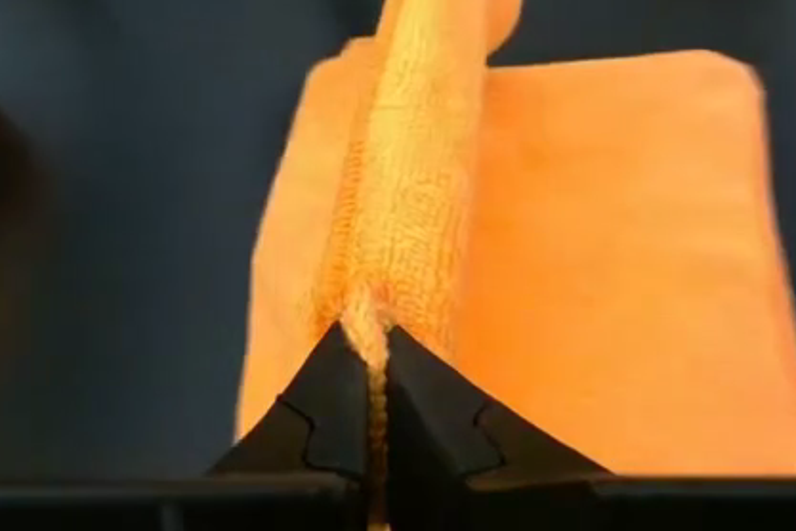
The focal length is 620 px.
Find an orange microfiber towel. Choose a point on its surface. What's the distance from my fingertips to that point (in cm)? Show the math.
Where the fingertips would meet: at (367, 354), depth ≈ 11.0 cm
Orange microfiber towel: at (520, 211), depth ≈ 22.6 cm
Ahead = object depth - fingertip depth = 22.6 - 11.0 = 11.6 cm
Right of the fingertips ≈ 6.7 cm
Down from the fingertips ≈ -3.2 cm
Distance = √(ahead² + right² + down²) = √(11.6² + 6.7² + (-3.2)²) = 13.8 cm
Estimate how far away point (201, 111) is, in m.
0.286
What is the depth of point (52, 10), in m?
0.345
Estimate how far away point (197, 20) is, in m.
0.319
